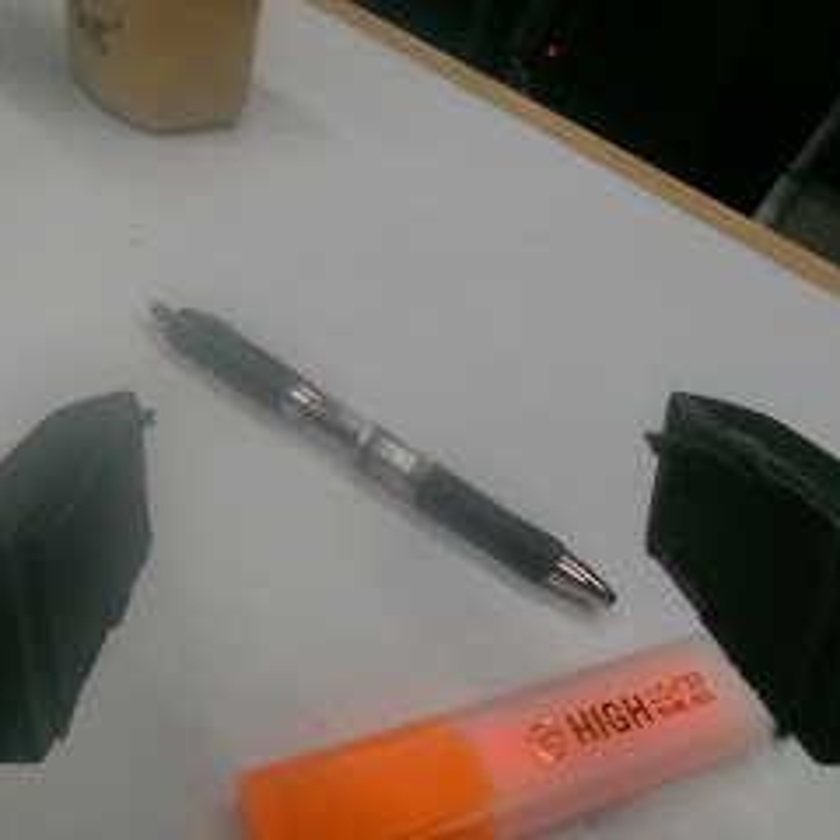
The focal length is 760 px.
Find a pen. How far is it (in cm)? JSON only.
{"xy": [201, 337], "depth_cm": 21.7}
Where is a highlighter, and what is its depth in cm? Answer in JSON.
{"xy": [481, 775], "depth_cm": 13.5}
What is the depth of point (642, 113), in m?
1.662
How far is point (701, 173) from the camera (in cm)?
156.7
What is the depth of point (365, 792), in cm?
12.9
